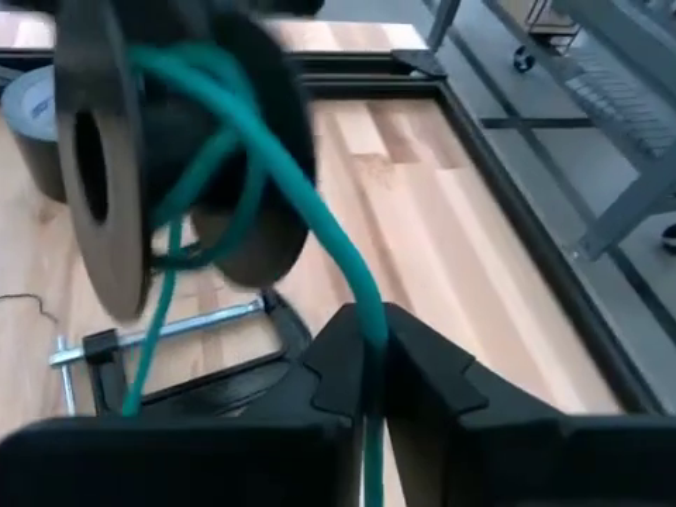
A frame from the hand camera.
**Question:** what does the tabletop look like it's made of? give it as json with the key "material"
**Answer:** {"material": "wood"}

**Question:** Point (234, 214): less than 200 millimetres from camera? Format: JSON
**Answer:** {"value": true}

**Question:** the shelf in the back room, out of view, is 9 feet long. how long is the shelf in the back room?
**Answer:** the shelf in the back room is 9 feet long.

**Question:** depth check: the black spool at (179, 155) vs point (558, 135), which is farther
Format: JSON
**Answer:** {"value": "point (558, 135)"}

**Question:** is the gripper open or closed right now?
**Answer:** it looks closed

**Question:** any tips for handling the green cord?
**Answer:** keep hold of the loose end and guide it gently so it doesn't tangle or snag.

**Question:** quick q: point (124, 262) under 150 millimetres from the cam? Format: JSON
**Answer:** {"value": true}

